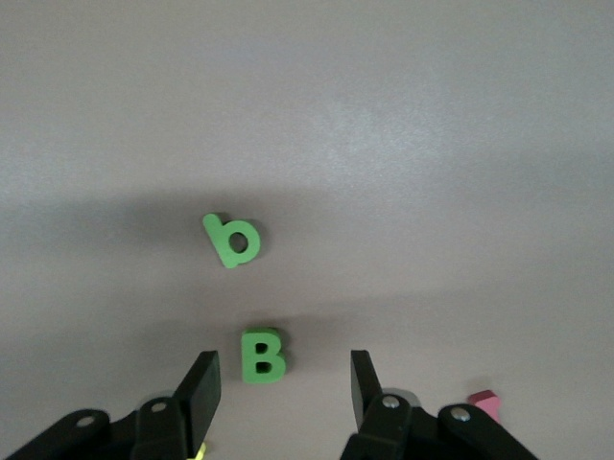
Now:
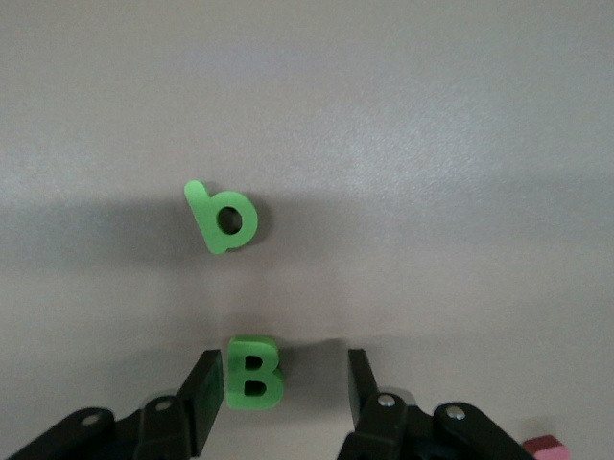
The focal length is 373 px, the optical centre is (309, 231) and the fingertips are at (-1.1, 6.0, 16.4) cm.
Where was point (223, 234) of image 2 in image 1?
[234, 253]
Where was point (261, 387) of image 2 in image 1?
[268, 366]
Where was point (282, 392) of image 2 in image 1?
[284, 369]
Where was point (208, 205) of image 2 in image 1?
[221, 231]
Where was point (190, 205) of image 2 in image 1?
[207, 230]
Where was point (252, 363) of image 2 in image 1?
[260, 348]
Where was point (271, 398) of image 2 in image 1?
[275, 374]
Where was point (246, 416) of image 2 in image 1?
[256, 389]
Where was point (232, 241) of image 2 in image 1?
[242, 258]
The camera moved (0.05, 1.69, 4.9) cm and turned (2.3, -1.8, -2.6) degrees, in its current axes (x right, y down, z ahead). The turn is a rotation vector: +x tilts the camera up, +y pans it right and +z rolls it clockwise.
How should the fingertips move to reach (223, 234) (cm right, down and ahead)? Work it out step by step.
In image 1: (234, 253)
Lens distortion: small
Without the rotation = (234, 253) rotated by (-2.3, 1.8, 2.6) degrees = (245, 265)
Parallax in y = 265 - 234 = 31 px
Pixels from centre = 265 - 231 = 34 px
Depth = (focal length × move down - pixels from centre × move ahead) / parallax = (373 × 1.69 - 34 × 4.9) / 31 = (630.37 - 166.6) / 31 = 463.77 / 31 = 15.0 cm
Right of the camera = (x - centre x) × depth / focal length = (223 - 309) × 15.0 / 373 = -3.5 cm
Down from the camera = (y - centre y) × depth / focal length = (234 - 231) × 15.0 / 373 = 0.1 cm
From the fingertips = (right, down, depth) - fingertips = (-3.5, 0.1, 15.0) - (-1.1, 6.0, 16.4) = (-2.4, -5.9, -1.4) cm
Between the fingers? no
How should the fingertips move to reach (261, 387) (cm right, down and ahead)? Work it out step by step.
In image 1: (268, 366)
Lens distortion: small
Without the rotation = (268, 366) rotated by (-2.3, 1.8, 2.6) degrees = (273, 381)
Parallax in x = 273 - 261 = 12 px
Pixels from centre = 273 - 309 = -36 px
Depth = (focal length × move right - pixels from centre × move ahead) / parallax = (373 × 0.05 - (-36) × 4.9) / 12 = (18.65 - (-176.4)) / 12 = 195.05 / 12 = 16.3 cm
Right of the camera = (x - centre x) × depth / focal length = (261 - 309) × 16.3 / 373 = -2.1 cm
Down from the camera = (y - centre y) × depth / focal length = (387 - 231) × 16.3 / 373 = 6.8 cm
From the fingertips = (right, down, depth) - fingertips = (-2.1, 6.8, 16.3) - (-1.1, 6.0, 16.4) = (-1.0, 0.8, -0.1) cm
Between the fingers? yes
